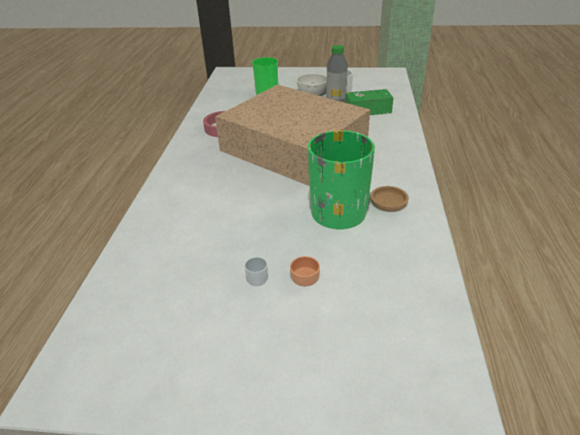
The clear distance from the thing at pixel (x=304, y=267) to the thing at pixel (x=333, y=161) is 101 millimeters.
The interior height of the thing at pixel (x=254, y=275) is 28 millimeters.
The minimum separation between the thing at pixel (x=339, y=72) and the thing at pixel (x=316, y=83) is 10 millimeters.
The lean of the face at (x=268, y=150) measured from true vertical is 0 degrees.
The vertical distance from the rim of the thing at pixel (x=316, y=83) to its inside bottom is 36 millimeters.
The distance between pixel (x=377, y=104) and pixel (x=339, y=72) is 124 millimeters.
